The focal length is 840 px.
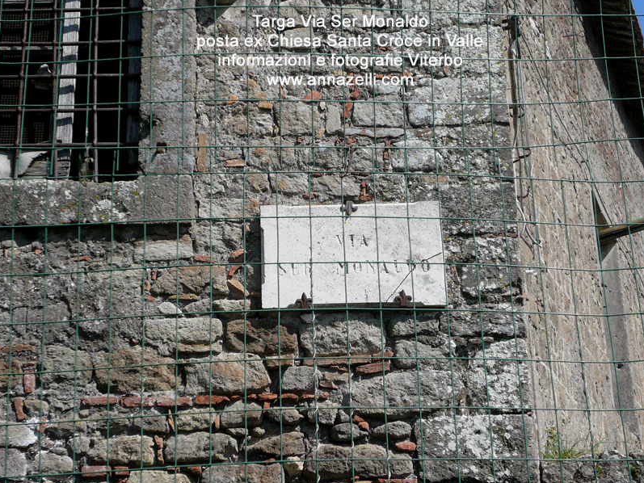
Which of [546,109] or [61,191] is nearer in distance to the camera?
[61,191]

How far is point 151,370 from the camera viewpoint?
3563 millimetres

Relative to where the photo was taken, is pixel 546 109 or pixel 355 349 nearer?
pixel 355 349

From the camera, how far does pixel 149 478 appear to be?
3428mm

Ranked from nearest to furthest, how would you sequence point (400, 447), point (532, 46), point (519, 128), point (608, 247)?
point (400, 447), point (519, 128), point (532, 46), point (608, 247)

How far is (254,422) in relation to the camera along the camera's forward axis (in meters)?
3.49

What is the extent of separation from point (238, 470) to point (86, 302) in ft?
3.25

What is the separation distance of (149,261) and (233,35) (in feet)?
3.81

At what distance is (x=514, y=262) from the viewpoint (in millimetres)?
3702

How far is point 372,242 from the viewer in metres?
3.66

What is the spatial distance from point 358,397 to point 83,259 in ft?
4.45

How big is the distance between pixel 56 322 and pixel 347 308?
49.6 inches

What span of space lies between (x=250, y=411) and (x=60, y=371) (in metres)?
0.84

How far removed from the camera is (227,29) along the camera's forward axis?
401 cm

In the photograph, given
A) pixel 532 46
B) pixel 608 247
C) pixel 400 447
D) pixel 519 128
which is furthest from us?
pixel 608 247

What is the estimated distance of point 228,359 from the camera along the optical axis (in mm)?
3568

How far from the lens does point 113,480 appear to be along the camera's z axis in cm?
343

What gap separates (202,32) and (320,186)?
962mm

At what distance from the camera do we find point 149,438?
11.4 ft

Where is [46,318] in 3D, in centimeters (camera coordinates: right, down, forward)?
(-120, 34, 364)

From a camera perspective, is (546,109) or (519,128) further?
(546,109)

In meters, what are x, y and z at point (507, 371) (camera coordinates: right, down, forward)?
(0.78, 0.55, 3.54)

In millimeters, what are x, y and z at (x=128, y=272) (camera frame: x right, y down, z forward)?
(-853, 137, 3686)
